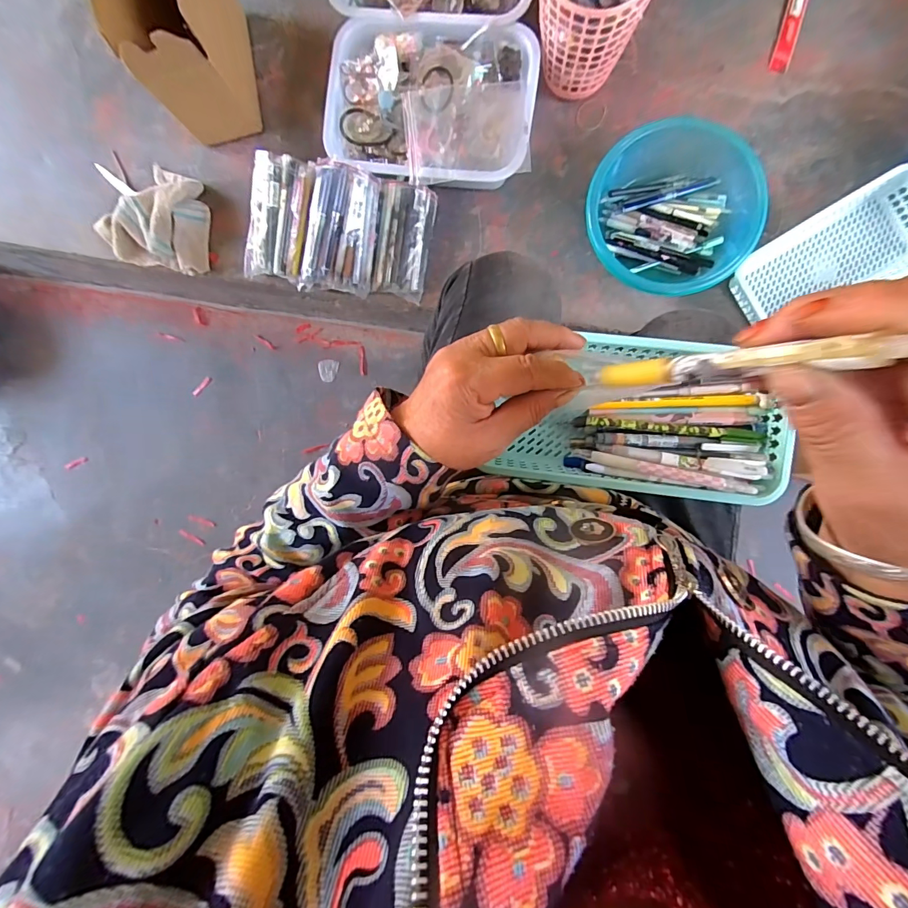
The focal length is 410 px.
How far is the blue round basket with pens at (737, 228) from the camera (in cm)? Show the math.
Endpoints: (584, 205), (769, 205)
True span ≈ 25.7 cm
Apparent span = 769 - 584 = 185 px
Depth = focal length × true span / apparent span = 410 × 25.7 / 185 = 57.0 cm
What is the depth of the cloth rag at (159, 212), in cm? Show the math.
Endpoints: (93, 225), (211, 225)
True span ≈ 18.8 cm
Apparent span = 211 - 93 = 118 px
Depth = focal length × true span / apparent span = 410 × 18.8 / 118 = 65.3 cm
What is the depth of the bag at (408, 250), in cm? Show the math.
Endpoints: (410, 183), (397, 296)
True span ≈ 17.2 cm
Apparent span = √((410 - 397)² + (296 - 183)²) = 114 px
Depth = focal length × true span / apparent span = 410 × 17.2 / 114 = 61.9 cm
